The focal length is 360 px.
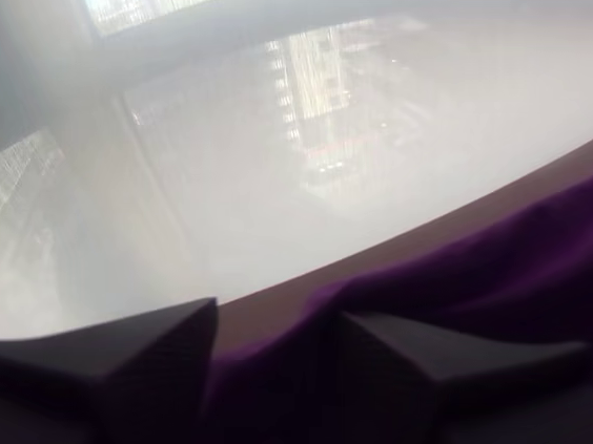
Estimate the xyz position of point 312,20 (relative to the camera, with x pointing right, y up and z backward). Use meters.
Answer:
(0.019, 0.191, -0.308)

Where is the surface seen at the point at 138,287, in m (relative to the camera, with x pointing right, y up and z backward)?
(-0.156, -0.066, -0.333)

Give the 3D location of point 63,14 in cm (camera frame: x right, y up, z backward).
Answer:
(-19.7, 18.1, -22.7)

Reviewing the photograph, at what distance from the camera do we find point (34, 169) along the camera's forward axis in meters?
0.296

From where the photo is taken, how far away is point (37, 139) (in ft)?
0.922

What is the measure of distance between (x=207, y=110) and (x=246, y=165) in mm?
73

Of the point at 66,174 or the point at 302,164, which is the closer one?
the point at 66,174

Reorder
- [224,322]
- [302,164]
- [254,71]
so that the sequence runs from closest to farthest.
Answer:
[224,322] < [254,71] < [302,164]

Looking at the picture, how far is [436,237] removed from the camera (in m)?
0.290

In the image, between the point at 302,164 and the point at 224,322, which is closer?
the point at 224,322

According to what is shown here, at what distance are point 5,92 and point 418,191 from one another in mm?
412

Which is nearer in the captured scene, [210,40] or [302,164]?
[210,40]

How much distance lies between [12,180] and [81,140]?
0.312 ft

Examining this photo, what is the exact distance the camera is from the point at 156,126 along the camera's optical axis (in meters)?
0.322

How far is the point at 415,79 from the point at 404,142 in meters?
0.076

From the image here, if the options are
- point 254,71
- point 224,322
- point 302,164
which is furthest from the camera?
point 302,164

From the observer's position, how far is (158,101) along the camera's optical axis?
309 millimetres

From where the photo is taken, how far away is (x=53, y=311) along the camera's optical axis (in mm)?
378

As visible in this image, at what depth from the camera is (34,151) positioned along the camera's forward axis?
0.940ft

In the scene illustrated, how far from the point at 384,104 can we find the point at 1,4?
0.405 m

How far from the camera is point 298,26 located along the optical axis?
30.8cm

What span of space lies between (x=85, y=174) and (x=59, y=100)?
0.084 meters

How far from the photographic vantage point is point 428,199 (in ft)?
1.074
